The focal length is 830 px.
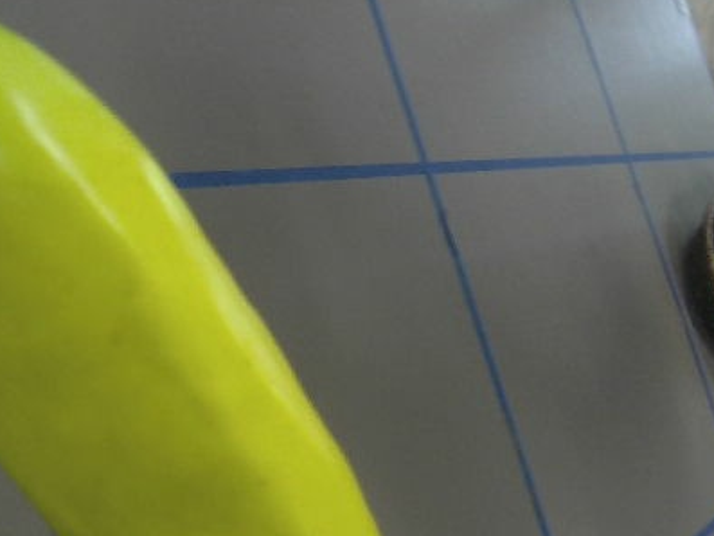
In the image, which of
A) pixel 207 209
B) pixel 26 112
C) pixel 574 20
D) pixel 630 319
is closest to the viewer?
pixel 26 112

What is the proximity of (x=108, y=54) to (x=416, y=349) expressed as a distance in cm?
29.6

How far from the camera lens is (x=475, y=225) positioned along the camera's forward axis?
0.72 metres

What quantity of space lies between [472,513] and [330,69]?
13.61 inches

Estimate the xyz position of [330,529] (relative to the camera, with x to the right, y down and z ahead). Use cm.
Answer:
(-0.4, 4.1, 13.0)

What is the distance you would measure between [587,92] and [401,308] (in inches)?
18.34

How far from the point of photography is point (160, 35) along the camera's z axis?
1.715ft

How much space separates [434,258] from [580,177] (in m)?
0.29

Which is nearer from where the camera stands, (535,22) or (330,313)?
(330,313)

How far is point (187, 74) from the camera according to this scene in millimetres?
529

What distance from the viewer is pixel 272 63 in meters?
0.59

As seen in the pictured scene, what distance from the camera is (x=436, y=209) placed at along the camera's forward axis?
69.0 centimetres

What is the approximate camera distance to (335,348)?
0.56 metres

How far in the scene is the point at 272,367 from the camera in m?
0.14

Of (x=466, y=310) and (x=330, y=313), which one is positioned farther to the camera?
(x=466, y=310)

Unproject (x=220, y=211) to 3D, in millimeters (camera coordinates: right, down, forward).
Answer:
(-85, -35, 516)

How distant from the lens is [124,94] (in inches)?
19.21

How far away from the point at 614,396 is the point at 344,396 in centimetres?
36.9

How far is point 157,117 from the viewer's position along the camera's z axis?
50.0 cm

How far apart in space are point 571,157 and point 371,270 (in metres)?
0.37

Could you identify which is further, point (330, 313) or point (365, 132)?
point (365, 132)

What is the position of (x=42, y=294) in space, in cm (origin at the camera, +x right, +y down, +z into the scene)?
(-4.5, 0.4, 11.6)

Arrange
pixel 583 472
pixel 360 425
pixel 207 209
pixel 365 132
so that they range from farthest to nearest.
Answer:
pixel 583 472
pixel 365 132
pixel 360 425
pixel 207 209
